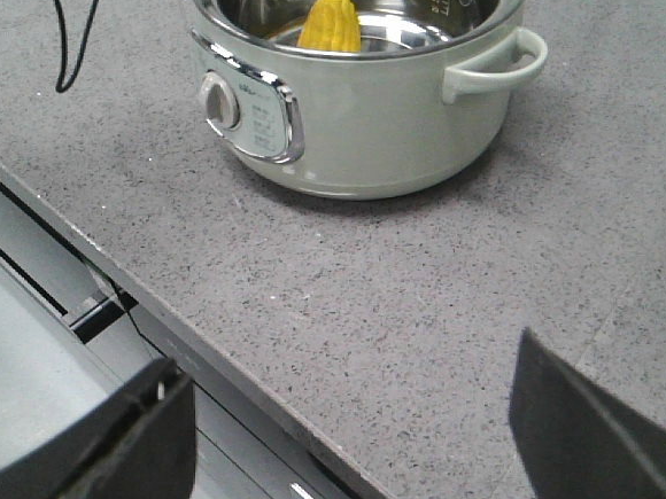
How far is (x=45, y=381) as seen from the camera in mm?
1282

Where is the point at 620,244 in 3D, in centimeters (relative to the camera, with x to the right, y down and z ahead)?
(20.5, -0.3, 40.4)

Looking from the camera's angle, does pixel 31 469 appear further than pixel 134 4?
No

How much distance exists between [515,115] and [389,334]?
0.26 meters

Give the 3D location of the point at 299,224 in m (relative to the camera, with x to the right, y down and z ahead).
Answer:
(-0.025, -0.019, 0.424)

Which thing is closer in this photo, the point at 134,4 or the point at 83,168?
the point at 83,168

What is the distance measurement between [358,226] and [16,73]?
1.285 feet

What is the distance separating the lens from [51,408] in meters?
1.24

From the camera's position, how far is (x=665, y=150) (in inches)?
18.46

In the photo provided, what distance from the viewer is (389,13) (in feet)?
1.68

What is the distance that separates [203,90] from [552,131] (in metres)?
0.30

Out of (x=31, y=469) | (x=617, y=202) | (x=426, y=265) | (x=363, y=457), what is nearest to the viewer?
(x=31, y=469)

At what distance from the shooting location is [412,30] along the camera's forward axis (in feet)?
1.65

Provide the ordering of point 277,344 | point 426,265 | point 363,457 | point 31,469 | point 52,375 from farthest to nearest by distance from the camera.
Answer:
point 52,375
point 426,265
point 277,344
point 363,457
point 31,469

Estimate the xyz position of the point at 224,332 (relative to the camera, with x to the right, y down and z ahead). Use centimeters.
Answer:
(-6.9, 5.3, 36.4)

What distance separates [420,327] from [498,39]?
0.19m

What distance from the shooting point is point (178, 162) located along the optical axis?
472 mm

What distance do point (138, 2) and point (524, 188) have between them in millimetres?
490

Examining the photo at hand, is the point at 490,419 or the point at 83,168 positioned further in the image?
the point at 83,168

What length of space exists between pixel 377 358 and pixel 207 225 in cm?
16.7

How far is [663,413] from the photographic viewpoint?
12.72 inches

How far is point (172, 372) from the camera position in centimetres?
10.5

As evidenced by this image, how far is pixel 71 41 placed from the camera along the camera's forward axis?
0.60 m
